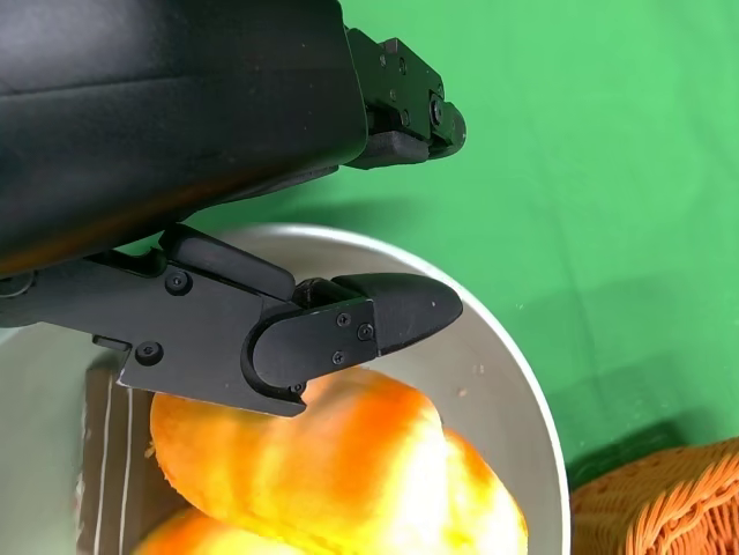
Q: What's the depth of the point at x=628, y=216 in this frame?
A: 30.3 centimeters
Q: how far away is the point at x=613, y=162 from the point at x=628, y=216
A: 3.8 centimeters
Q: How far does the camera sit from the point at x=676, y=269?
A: 31.7 centimeters
